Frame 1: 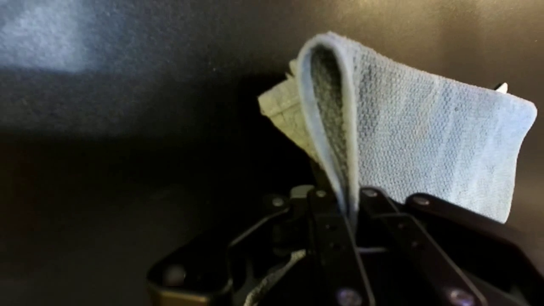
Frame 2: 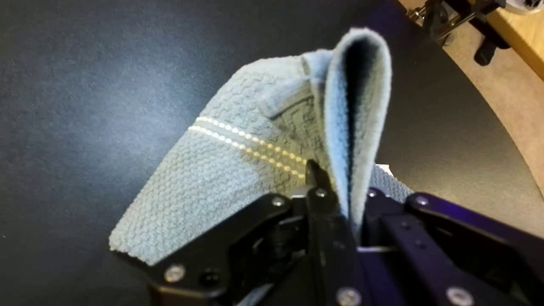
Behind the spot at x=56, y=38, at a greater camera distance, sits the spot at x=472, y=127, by 6.4 inches.
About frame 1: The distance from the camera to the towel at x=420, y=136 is 9.8 inches.
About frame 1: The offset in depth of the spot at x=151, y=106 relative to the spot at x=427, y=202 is 1.0 inches.
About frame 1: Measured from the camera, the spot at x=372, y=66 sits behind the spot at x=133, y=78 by 2.2 inches.
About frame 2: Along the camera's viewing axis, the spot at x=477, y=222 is 4.2 inches out.
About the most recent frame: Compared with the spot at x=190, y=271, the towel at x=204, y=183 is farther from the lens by 4.5 inches.
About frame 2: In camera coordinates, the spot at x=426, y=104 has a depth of 15.1 inches.
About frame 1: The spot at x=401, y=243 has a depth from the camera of 3.6 inches.
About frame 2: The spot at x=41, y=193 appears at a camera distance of 8.7 inches.
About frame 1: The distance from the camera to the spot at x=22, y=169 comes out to 4.7 inches.
